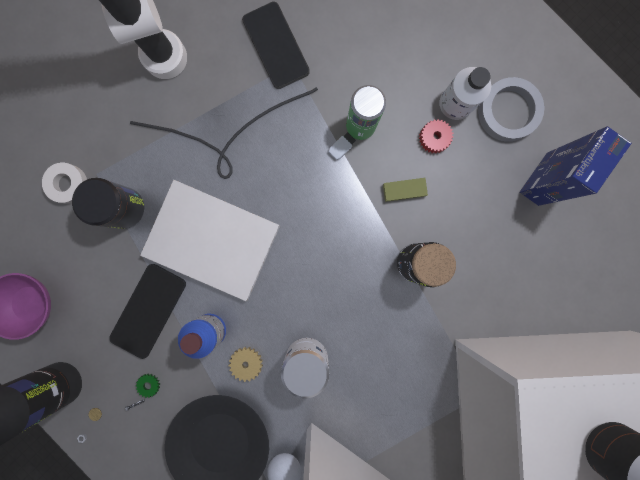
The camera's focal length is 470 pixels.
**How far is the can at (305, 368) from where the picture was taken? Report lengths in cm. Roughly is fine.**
72

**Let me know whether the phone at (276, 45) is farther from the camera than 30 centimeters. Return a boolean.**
True

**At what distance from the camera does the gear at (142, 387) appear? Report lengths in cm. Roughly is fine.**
82

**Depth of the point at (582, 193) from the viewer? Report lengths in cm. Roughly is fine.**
68

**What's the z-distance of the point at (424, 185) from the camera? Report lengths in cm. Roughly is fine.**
82

